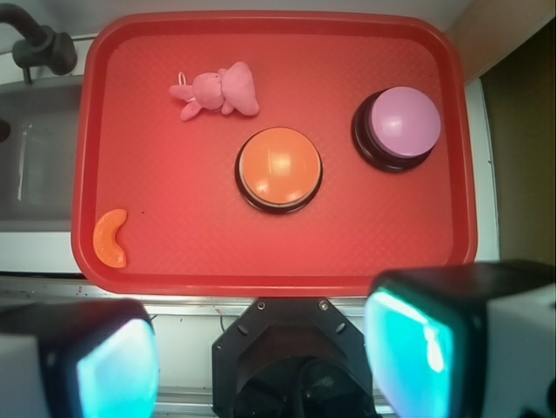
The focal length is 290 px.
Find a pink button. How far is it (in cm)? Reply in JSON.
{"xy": [405, 121], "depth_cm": 26.9}
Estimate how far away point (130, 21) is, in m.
0.299
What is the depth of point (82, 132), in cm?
28.8
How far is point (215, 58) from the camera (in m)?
0.313
